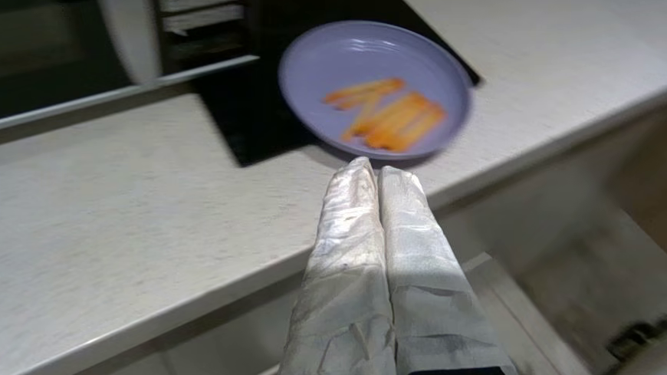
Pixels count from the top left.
Q: How far is it from the plate at (374,88) over to the point at (139,321)? A rough figure will do.
A: ~32cm
Q: For the point at (560,14) and the plate at (374,88), which is farther from the camera?
A: the point at (560,14)
Q: Along the viewing direction, how far away is the point at (92,344)? A rough figure will do.
A: ~36cm
Q: Is the point at (181,254) set back farther from the camera than the point at (354,87)? Write 1 for yes and 0 for no.
A: 0
Q: distance from camera to the point at (14,97)? A rough figure will do.
A: ~42cm
Q: Is the point at (320,8) in excess of 90cm from the lens? Write 1 for yes and 0 for no.
A: 0
Q: Using depth, how far is the point at (92,344) from the point at (354,87)? A rough figure will do.
A: ~34cm
